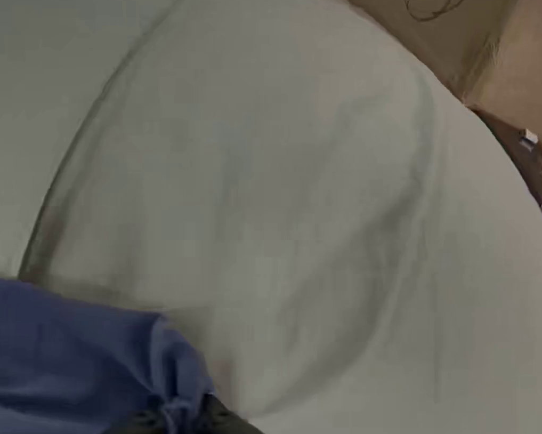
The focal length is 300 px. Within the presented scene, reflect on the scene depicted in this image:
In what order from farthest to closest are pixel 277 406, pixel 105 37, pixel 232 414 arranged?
pixel 105 37
pixel 277 406
pixel 232 414

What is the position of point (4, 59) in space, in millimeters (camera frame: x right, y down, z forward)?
(-268, -198, 218)

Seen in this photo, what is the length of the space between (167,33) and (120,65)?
0.078 metres

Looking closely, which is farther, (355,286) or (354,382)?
(355,286)

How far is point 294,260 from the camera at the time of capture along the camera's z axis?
148 mm

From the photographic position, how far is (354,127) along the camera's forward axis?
22.6cm

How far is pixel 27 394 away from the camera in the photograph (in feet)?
0.247

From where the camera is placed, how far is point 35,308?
0.305 ft

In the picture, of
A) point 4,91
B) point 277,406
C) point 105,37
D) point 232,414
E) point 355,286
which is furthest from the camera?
point 105,37

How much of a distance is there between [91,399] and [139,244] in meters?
0.074

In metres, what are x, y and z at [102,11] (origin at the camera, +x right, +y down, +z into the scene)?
(-0.189, -0.283, 0.301)

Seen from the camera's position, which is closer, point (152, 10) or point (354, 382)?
point (354, 382)

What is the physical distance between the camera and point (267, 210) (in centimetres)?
16.0

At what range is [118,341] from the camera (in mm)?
98

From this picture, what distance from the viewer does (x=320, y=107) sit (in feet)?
0.753

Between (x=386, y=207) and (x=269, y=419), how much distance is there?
0.138 metres

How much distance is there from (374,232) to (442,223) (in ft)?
0.217

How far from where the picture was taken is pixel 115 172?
153 millimetres

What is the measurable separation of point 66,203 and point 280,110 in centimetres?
15.5

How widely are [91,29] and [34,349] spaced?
1.115ft

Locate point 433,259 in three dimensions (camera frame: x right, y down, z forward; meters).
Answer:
(0.103, 0.021, 0.175)

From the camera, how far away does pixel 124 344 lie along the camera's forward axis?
99 mm

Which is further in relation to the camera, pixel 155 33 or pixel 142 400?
pixel 155 33
